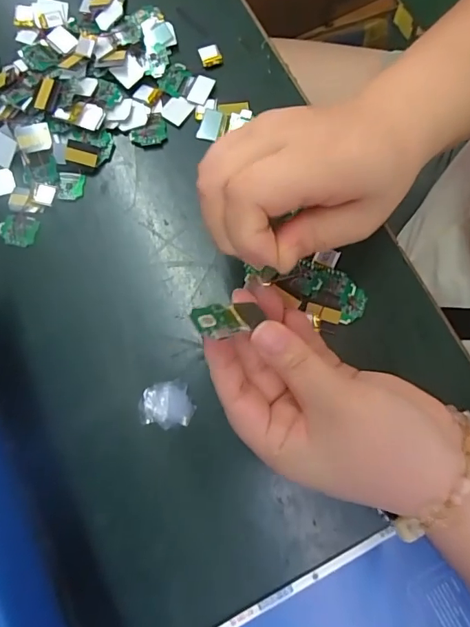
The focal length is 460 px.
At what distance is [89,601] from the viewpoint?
0.273 metres

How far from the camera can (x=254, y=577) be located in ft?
0.907

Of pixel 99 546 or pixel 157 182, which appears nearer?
pixel 99 546

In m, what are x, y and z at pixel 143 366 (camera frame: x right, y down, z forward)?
(-0.058, 0.033, 0.295)

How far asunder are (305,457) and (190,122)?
0.764 ft

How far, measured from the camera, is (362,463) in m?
0.217

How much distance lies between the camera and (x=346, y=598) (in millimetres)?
273

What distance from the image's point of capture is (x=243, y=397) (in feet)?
0.772

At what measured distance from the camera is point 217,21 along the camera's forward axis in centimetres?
33.0

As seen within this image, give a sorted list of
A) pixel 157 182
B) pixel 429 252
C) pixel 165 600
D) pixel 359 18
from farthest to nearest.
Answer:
pixel 359 18 > pixel 429 252 > pixel 157 182 > pixel 165 600

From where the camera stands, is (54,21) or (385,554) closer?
(385,554)

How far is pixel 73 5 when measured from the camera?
33.0 cm

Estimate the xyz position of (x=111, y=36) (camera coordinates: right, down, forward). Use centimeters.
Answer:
(-8.9, -19.8, 31.6)

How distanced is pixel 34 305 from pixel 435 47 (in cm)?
29.1

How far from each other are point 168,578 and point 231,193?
22.0 centimetres

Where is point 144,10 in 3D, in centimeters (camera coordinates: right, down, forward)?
(-6.7, -22.4, 32.6)

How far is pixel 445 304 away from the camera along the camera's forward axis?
34.9 cm

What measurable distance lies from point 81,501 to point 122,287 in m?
0.131

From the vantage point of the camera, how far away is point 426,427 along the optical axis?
22.4cm

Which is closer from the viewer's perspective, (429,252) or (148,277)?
(148,277)

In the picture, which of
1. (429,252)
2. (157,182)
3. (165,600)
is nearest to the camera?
(165,600)

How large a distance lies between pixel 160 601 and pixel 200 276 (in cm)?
19.0

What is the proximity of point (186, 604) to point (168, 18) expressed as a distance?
0.385m
